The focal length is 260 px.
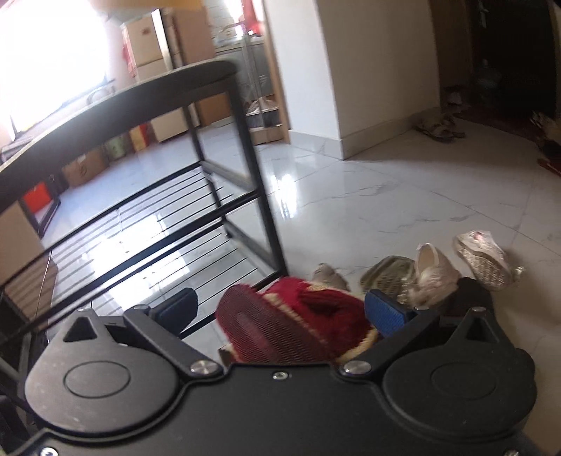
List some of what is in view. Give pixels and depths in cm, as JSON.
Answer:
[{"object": "dark shoe", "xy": [470, 291], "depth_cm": 40.0}, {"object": "red slipper", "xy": [281, 330], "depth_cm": 33.2}]

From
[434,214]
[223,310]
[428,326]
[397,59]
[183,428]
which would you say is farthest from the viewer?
[397,59]

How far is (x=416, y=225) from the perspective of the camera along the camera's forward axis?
656 mm

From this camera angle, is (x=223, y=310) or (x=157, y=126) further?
(x=157, y=126)

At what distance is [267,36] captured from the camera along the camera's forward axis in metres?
1.009

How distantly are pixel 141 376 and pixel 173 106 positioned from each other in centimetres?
34.1

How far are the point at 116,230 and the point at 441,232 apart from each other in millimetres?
1240

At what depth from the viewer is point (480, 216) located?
0.619 metres

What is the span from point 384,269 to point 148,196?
3.889 feet

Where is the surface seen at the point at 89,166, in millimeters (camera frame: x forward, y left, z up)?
(2059, 1905, 622)

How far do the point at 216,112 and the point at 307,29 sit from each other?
1780 mm

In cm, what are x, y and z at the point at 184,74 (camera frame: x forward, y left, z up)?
(28.8, 12.8, 20.5)

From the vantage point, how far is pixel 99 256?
873 millimetres

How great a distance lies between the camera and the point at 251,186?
1.444ft

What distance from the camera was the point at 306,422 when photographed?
40 mm

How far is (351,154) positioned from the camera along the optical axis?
3.589 feet

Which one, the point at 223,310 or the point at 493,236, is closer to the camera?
the point at 223,310

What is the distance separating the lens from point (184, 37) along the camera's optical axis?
1855 millimetres
